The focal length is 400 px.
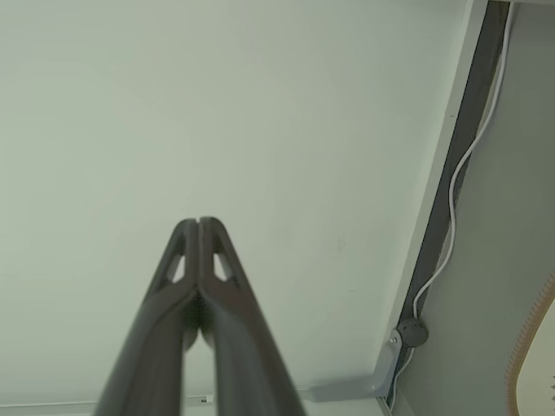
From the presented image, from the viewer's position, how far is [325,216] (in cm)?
75.1

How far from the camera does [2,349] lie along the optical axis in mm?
727

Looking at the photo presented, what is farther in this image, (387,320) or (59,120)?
(387,320)

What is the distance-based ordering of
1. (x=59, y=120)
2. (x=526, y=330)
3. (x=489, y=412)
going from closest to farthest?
(x=526, y=330) < (x=59, y=120) < (x=489, y=412)

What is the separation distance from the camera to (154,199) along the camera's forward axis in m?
0.65

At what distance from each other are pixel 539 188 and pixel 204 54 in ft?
1.60

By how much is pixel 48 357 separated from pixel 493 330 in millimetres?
812

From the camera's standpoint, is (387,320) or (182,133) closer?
(182,133)

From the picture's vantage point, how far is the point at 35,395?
80.8 cm

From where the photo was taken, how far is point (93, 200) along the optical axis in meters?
0.62

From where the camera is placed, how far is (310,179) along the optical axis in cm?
70.7

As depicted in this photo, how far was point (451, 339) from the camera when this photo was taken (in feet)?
2.69

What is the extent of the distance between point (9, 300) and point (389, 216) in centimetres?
72.2

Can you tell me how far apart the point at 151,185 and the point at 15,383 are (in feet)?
1.87

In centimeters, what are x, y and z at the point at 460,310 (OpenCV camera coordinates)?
(31.3, 18.0, 79.1)

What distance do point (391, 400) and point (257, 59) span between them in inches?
31.41

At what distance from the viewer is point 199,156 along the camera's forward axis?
636mm

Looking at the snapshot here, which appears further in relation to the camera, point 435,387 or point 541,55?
point 435,387

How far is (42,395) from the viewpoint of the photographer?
81.3 centimetres

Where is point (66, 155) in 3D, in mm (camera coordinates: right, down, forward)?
(-325, -82, 575)

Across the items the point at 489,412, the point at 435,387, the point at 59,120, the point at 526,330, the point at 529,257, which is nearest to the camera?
the point at 526,330

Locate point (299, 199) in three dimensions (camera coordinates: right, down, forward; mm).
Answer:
(36, -14, 722)

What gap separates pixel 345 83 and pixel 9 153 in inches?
20.75
